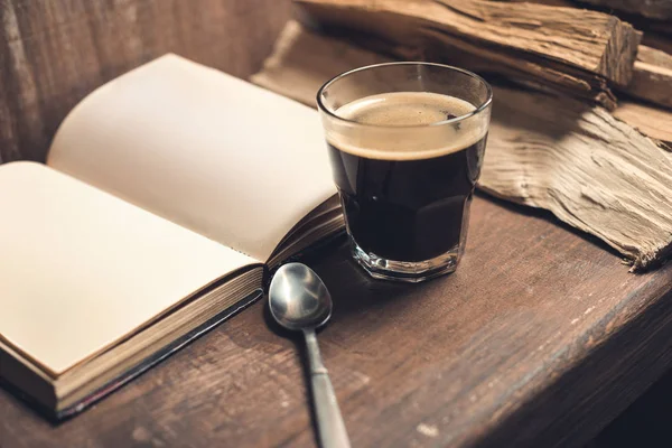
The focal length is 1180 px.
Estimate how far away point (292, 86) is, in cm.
72.1
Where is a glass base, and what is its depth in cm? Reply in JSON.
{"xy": [406, 267], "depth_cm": 55.0}
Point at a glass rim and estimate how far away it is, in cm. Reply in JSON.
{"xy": [406, 126], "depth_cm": 50.1}
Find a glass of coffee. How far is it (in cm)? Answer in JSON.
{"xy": [407, 161], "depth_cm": 51.0}
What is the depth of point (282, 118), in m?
0.61
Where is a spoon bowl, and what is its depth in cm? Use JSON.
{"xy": [299, 298], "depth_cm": 53.1}
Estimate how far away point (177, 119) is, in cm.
61.9
